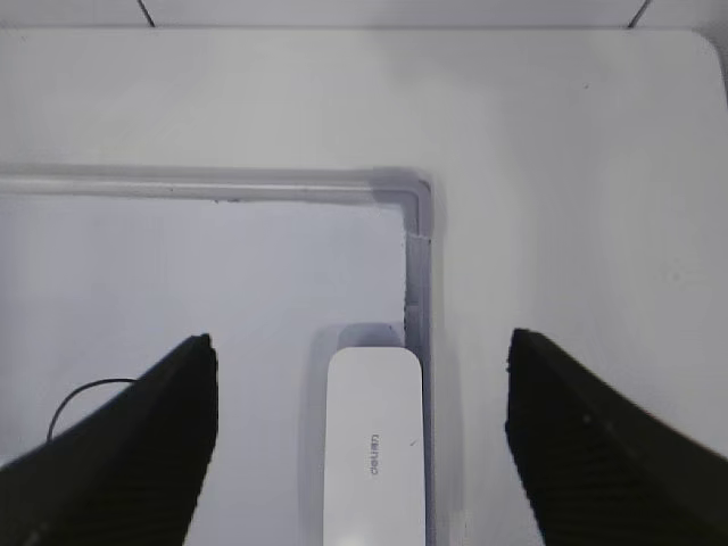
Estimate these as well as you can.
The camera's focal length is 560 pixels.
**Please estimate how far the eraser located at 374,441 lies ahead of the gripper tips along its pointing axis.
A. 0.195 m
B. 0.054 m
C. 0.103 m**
A.

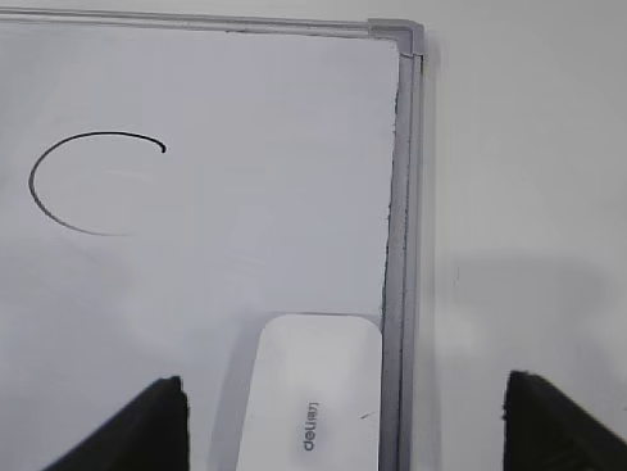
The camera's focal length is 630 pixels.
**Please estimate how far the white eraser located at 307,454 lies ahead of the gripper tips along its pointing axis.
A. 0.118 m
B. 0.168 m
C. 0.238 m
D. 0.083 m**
A.

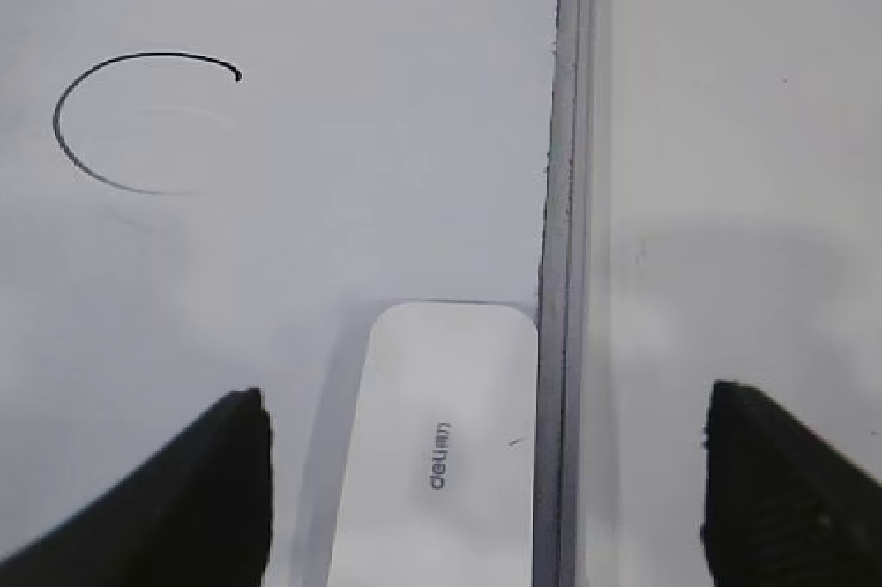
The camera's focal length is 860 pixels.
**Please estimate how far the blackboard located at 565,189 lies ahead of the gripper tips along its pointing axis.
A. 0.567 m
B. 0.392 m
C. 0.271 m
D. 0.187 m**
C.

